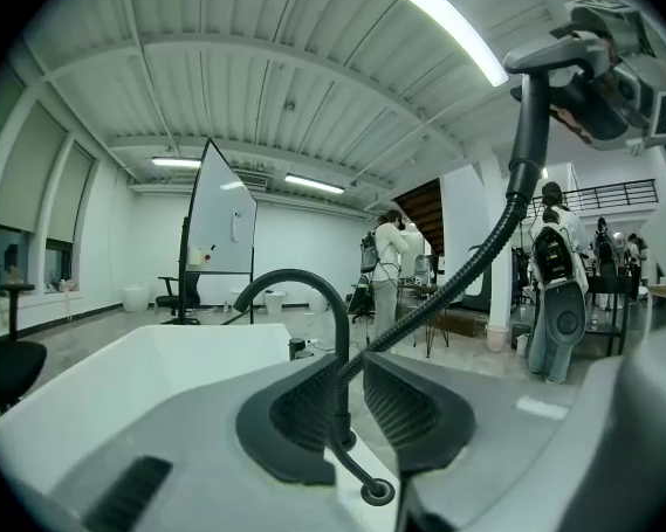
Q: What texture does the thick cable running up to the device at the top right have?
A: It has a ribbed, ridged texture along much of its length.
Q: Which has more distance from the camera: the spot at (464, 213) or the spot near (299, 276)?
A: spot at (464, 213)
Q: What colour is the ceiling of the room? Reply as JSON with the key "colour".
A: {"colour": "white"}
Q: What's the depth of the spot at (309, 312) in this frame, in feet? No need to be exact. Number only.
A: 12
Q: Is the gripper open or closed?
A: Open, with a gap between the jaws
